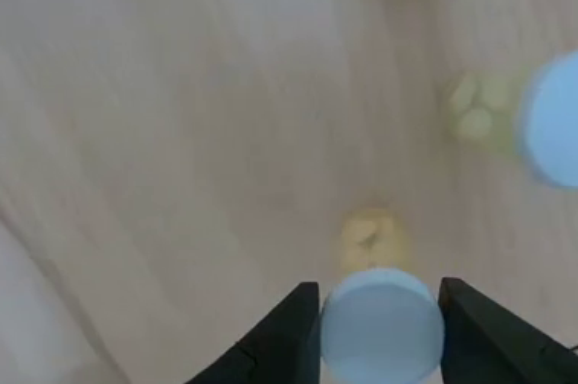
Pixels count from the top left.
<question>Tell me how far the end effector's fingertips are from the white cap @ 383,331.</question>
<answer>1.5 cm.</answer>
